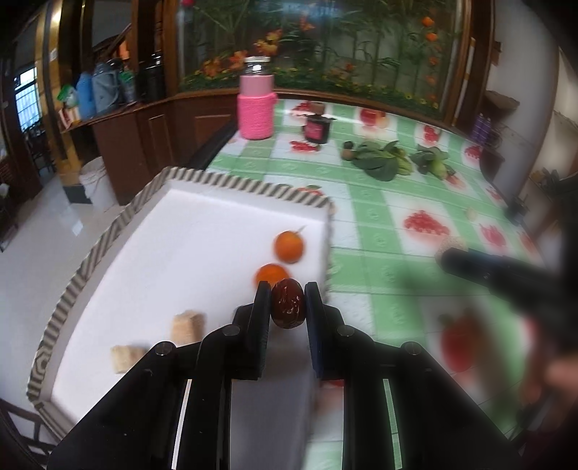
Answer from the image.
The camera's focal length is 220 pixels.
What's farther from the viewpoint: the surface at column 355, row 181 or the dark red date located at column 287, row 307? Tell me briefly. The surface at column 355, row 181 lies farther out.
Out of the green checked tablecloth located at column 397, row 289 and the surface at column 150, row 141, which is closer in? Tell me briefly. That's the green checked tablecloth located at column 397, row 289.
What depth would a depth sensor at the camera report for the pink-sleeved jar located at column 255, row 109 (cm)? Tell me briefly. I'd estimate 40.1 centimetres.
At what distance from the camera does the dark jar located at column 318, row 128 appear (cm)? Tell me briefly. Maybe 43.8 centimetres.
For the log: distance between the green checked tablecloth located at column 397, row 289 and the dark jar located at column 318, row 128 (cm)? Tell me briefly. My estimate is 36.9 centimetres.
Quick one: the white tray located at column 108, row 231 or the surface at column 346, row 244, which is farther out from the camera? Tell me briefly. The more distant is the surface at column 346, row 244.
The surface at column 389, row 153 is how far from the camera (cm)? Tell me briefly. It's roughly 41.2 centimetres from the lens.
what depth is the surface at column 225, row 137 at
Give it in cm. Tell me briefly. Somewhere near 44.7 centimetres.
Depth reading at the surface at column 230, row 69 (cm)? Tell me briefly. I'd estimate 97.7 centimetres.
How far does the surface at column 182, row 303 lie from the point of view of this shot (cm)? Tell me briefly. Roughly 17.9 centimetres from the viewpoint.
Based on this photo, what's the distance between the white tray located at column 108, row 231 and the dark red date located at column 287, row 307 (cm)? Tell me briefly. Around 19.9 centimetres.
